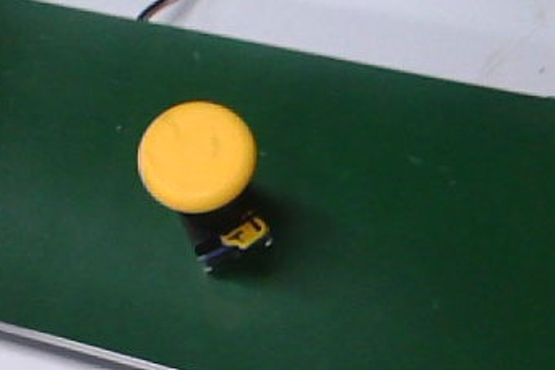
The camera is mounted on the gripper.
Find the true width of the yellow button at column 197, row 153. roughly 3.6 centimeters
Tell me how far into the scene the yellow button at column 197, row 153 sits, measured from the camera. Looks like 24.8 centimeters.
